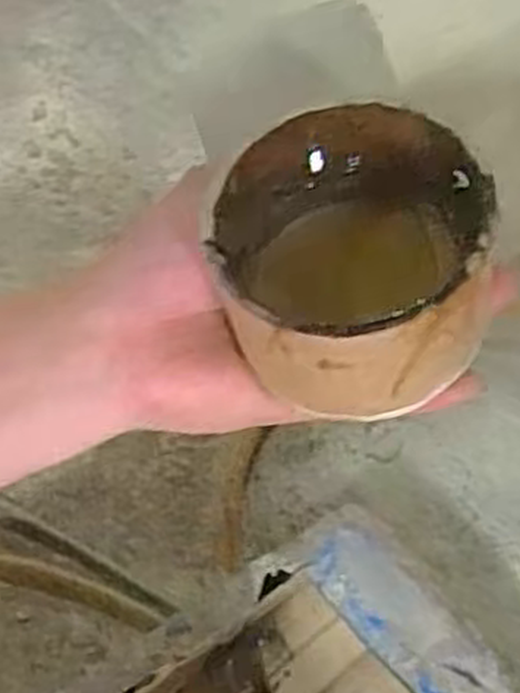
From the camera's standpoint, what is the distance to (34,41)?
944 mm

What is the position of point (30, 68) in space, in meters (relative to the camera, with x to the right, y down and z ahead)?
(-0.211, -0.252, 0.927)

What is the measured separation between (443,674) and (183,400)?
1.215ft

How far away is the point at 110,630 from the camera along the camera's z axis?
0.666 metres

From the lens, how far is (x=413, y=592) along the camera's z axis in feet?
1.884

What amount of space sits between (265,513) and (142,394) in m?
0.426

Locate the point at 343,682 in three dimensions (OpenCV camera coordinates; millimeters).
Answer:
(54, 217, 626)

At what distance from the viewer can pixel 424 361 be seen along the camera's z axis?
0.294 metres

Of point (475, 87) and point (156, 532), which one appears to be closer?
point (156, 532)

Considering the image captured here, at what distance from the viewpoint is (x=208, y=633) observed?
21.04 inches

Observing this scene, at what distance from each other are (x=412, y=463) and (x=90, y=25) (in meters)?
0.521

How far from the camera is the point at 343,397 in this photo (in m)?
0.308

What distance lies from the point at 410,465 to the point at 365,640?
0.532 ft

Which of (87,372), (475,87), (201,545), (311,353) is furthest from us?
(475,87)

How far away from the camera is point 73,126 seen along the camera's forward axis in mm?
891

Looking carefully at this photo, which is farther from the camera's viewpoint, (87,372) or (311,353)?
(87,372)

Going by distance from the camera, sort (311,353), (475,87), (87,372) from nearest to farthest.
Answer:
(311,353), (87,372), (475,87)

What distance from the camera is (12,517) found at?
2.314ft

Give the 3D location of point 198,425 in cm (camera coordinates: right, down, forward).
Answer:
(-2.1, 2.7, 33.0)

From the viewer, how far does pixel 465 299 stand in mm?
282

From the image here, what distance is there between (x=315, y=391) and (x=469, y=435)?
0.488 m

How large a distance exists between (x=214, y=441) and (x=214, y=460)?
1.6 cm

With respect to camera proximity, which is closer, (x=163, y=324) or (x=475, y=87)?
(x=163, y=324)
